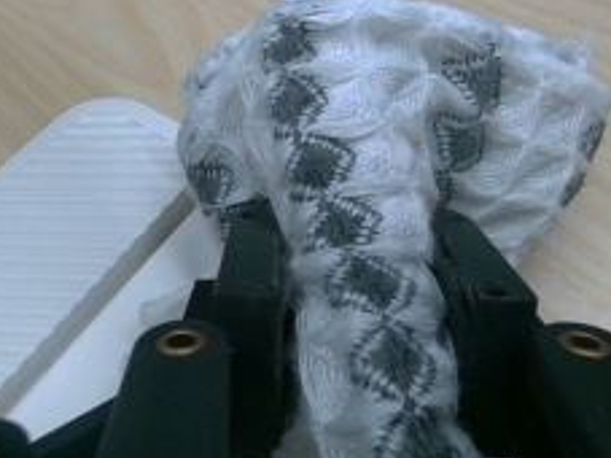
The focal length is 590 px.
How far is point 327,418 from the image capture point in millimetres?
64

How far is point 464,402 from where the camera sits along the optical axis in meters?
0.069

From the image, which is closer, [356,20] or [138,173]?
[356,20]

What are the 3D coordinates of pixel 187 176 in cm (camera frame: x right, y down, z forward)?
(-1.9, -0.9, 9.5)

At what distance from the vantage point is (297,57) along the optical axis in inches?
2.95

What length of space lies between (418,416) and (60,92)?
0.151 m

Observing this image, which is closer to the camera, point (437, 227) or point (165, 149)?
point (437, 227)

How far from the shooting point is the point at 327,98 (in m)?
0.072

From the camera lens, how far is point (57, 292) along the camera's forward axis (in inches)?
4.69

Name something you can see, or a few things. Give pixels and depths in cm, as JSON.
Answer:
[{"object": "bunched white cloth", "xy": [399, 160], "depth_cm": 7.0}]

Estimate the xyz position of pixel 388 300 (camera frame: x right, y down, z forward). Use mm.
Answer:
(9, 8, 65)

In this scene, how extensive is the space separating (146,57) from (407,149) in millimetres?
131

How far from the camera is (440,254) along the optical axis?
0.252 feet

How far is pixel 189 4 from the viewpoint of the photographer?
193 millimetres

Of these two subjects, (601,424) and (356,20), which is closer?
(601,424)

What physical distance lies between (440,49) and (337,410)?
0.049 m

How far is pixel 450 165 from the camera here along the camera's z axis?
8.6 centimetres

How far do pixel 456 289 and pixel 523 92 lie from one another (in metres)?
0.034
